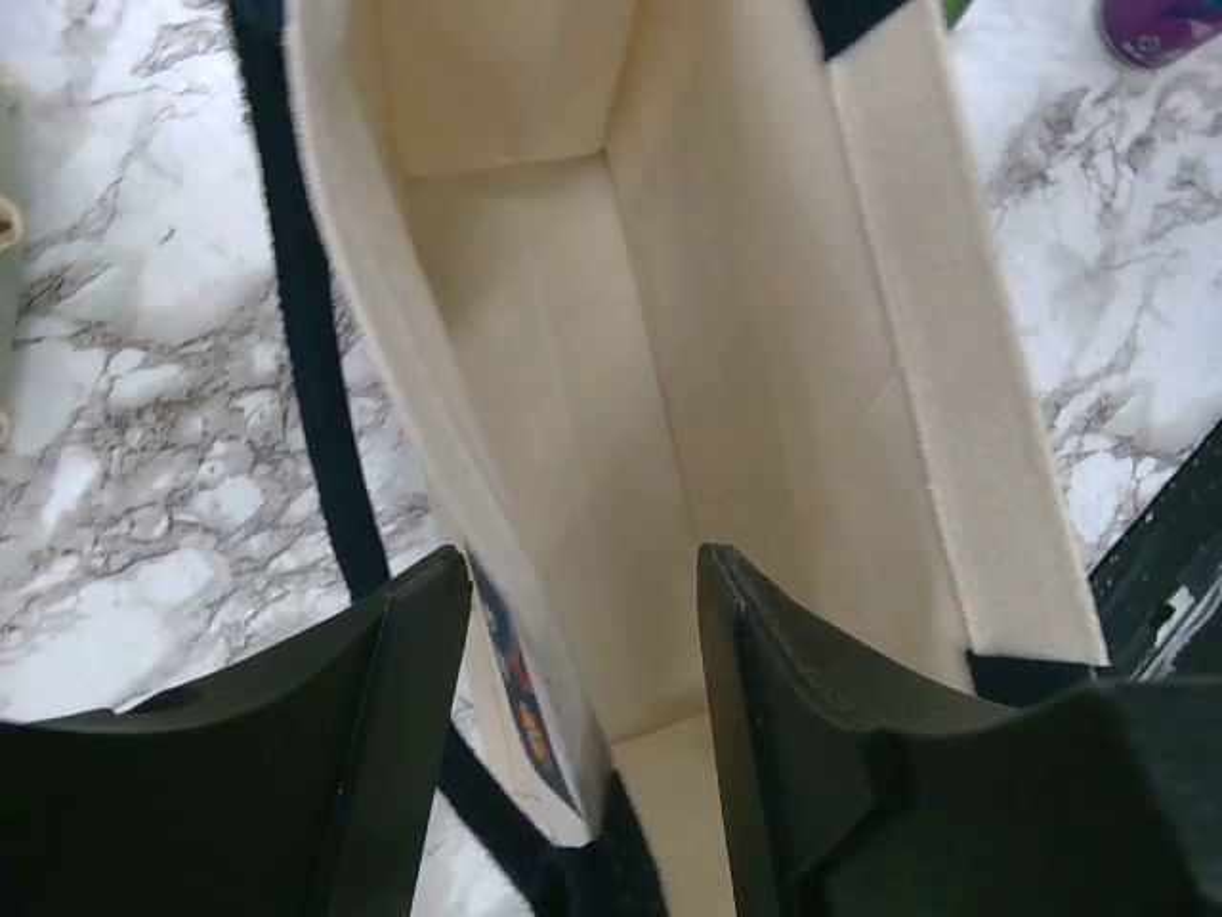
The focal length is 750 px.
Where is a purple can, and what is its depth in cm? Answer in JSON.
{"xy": [1152, 33], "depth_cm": 42.9}
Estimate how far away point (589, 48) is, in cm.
29.3
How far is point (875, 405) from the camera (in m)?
0.19
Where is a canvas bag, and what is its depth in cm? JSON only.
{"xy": [617, 333], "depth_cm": 39.0}
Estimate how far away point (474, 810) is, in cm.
17.1
